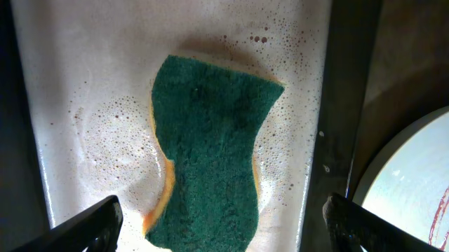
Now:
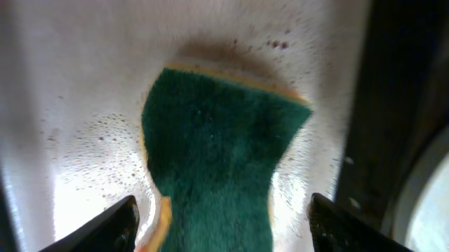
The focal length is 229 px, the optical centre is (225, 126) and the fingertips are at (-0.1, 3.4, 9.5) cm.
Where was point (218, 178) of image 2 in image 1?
[212, 144]
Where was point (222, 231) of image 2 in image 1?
[216, 190]
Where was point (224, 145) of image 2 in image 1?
[216, 117]
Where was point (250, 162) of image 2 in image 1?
[236, 131]
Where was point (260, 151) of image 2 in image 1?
[244, 121]
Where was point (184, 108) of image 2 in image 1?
[184, 86]
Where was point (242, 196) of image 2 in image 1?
[231, 160]
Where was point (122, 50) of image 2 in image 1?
[135, 44]
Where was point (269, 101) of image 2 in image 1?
[249, 79]
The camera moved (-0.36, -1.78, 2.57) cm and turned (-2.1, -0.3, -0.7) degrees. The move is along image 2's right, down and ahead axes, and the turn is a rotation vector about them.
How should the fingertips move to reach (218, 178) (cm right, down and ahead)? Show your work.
Same point in image 1: (212, 144)
Lens distortion: small
Corrected for the turn = (212, 144) rotated by (2.1, 0.3, 0.7) degrees = (213, 135)
Disparity in y = 135 − 178 = -43 px
Pixels from centre = 135 − 126 = 9 px
Depth = (focal length × move down − pixels from centre × move ahead) / disparity = (229 × (-1.78) − 9 × 2.57) / (-43) = (-407.62 − 23.13) / (-43) = -430.75 / (-43) = 10.0 cm
Right of the camera = (x − centre x) × depth / focal length = (218 − 225) × 10.0 / 229 = -0.3 cm
Down from the camera = (y − centre y) × depth / focal length = (178 − 126) × 10.0 / 229 = 2.3 cm
From the fingertips = (right, down, depth) − fingertips = (-0.3, 2.3, 10.0) − (-0.1, 3.4, 9.5) = (-0.2, -1.1, 0.5) cm
Would closing now pinch that exact spot? maybe
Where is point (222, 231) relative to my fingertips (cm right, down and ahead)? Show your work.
Same point in image 1: (216, 190)
Lens distortion: small
Corrected for the turn = (216, 190) rotated by (2.1, 0.3, 0.7) degrees = (217, 181)
Disparity in y = 181 − 231 = -50 px
Pixels from centre = 181 − 126 = 55 px
Depth = (focal length × move down − pixels from centre × move ahead) / disparity = (229 × (-1.78) − 55 × 2.57) / (-50) = (-407.62 − 141.35) / (-50) = -548.97 / (-50) = 11.0 cm
Right of the camera = (x − centre x) × depth / focal length = (222 − 225) × 11.0 / 229 = -0.1 cm
Down from the camera = (y − centre y) × depth / focal length = (231 − 126) × 11.0 / 229 = 5.0 cm
From the fingertips = (right, down, depth) − fingertips = (-0.1, 5.0, 11.0) − (-0.1, 3.4, 9.5) = (0.0, 1.6, 1.5) cm
Would closing now pinch that exact spot? no
